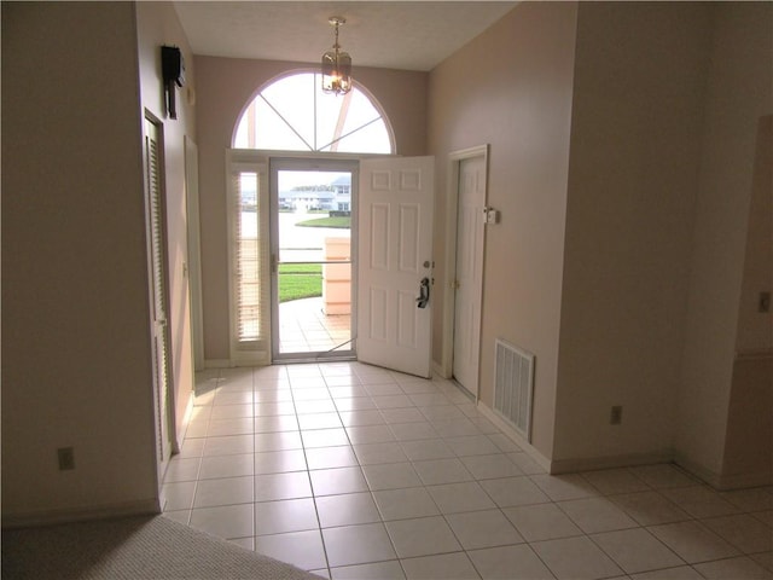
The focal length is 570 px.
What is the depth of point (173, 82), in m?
3.143
